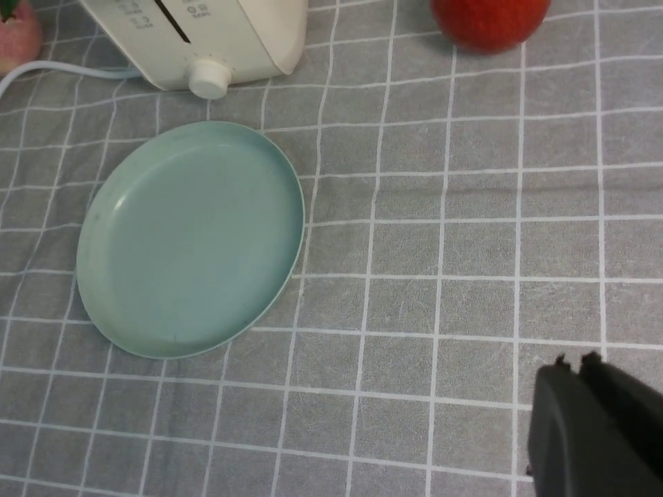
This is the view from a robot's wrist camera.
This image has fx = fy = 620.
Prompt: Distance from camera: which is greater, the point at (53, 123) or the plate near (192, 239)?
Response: the point at (53, 123)

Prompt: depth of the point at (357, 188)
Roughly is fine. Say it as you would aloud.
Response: forty-five centimetres

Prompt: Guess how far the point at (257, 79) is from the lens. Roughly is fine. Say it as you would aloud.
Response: forty-nine centimetres

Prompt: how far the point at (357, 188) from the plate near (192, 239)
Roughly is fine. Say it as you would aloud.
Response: thirteen centimetres

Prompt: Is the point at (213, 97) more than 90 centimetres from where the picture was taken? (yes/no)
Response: no

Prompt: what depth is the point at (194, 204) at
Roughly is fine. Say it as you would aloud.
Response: forty-nine centimetres

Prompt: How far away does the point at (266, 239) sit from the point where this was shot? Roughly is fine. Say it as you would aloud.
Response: forty-six centimetres

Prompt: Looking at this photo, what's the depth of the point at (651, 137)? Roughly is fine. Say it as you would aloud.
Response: forty centimetres

